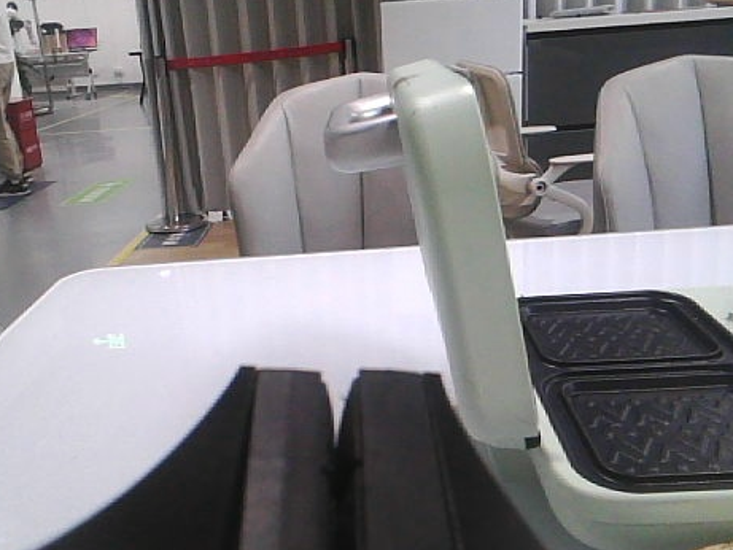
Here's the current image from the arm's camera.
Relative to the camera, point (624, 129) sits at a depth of 119.4cm.
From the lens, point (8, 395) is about 62.4cm away.
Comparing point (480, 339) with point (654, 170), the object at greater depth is point (654, 170).
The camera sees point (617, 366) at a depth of 48.8cm.
